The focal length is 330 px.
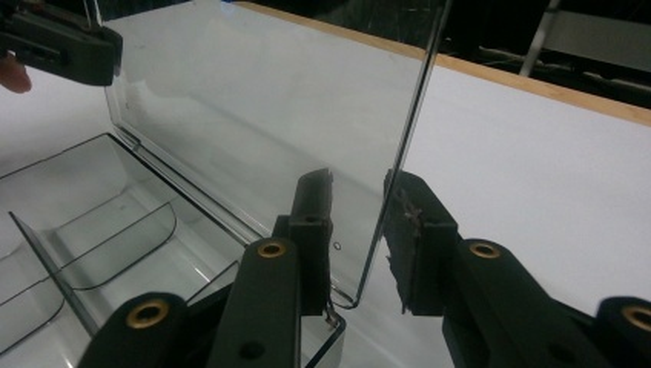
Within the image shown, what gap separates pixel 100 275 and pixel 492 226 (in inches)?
8.68

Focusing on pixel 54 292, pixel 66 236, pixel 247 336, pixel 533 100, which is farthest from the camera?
pixel 533 100

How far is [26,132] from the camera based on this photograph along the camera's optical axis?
0.912ft

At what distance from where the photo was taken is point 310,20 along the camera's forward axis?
0.272ft

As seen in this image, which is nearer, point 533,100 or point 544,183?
point 544,183

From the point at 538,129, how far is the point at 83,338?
0.34 meters

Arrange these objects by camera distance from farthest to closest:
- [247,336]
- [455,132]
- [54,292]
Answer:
[455,132], [54,292], [247,336]

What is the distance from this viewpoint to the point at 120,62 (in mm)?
179

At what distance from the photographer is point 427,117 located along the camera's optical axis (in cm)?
29.5

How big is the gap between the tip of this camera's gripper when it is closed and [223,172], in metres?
0.06

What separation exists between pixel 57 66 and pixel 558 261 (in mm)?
281

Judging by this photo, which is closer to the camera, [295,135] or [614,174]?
[295,135]

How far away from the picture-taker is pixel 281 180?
11.1cm

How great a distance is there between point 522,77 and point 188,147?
0.39 meters

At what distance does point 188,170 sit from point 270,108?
84 mm

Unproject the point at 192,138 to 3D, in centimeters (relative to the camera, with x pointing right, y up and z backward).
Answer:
(-6.1, 2.1, -15.4)

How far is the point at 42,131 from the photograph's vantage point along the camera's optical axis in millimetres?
279

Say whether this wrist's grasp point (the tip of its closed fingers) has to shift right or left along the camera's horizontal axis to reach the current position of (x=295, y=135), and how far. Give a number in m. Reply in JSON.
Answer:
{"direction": "left", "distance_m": 0.017}

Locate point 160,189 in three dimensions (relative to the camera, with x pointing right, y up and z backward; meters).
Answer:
(-0.088, -0.003, -0.178)

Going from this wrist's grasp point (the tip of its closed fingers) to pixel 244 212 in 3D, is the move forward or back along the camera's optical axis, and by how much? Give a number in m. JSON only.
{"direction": "forward", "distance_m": 0.028}

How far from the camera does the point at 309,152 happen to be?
97 millimetres

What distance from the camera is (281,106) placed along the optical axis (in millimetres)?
98

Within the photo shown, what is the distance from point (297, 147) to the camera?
99 mm

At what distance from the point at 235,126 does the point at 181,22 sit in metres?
0.05

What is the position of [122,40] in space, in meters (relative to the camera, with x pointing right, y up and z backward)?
(-0.107, 0.076, -0.175)

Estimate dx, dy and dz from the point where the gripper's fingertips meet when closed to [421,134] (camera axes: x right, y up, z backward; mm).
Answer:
(71, 47, -163)

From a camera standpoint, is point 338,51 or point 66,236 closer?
point 338,51
